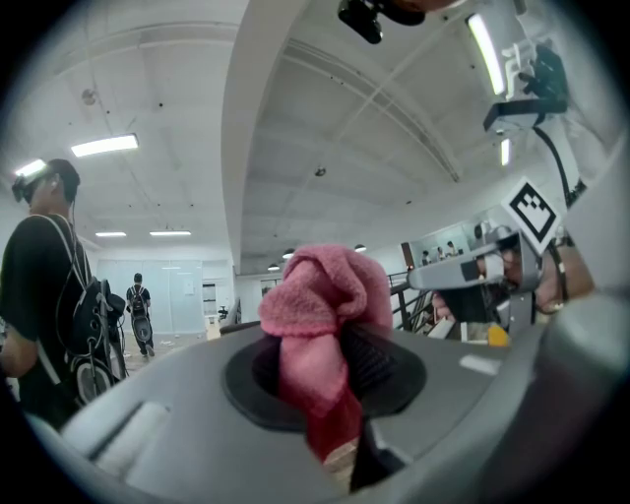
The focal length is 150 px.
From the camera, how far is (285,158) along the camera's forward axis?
106.91 inches

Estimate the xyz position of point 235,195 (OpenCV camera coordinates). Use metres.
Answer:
(-0.809, -0.488, 1.343)

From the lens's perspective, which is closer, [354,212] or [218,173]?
[218,173]

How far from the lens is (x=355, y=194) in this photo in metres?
4.30

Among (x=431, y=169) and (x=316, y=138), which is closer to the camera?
(x=316, y=138)

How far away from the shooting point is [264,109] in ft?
5.45

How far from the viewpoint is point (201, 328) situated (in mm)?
3505

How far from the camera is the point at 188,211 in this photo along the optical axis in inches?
133.78

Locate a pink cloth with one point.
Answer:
[325, 295]

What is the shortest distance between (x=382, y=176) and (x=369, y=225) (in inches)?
132.09

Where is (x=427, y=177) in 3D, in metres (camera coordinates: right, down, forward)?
(3.409, -2.028, 3.678)

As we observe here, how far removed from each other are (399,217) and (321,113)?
4971mm

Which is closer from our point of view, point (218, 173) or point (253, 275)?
point (218, 173)

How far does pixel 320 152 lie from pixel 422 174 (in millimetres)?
3158

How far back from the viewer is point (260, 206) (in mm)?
4048

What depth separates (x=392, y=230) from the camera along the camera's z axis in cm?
580.0

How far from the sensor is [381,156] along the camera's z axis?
2.92 meters

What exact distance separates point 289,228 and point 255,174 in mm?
2957
